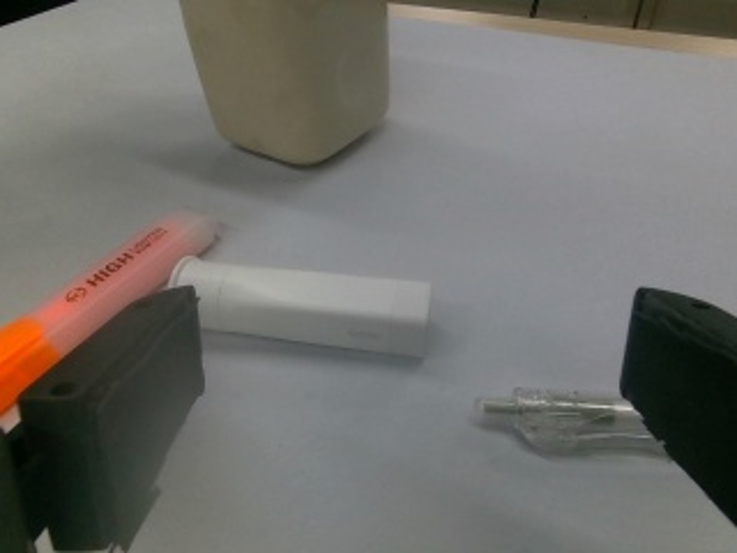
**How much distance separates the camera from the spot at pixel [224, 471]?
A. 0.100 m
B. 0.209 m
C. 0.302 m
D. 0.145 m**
D

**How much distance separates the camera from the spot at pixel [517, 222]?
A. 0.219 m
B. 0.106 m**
A

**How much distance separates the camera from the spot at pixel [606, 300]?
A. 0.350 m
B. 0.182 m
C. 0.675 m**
B

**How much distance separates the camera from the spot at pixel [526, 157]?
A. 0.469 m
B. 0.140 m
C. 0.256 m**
C

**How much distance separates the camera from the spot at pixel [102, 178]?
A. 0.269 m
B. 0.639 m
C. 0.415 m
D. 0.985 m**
A

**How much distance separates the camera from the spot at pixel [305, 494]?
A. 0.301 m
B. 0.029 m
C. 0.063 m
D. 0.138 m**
D

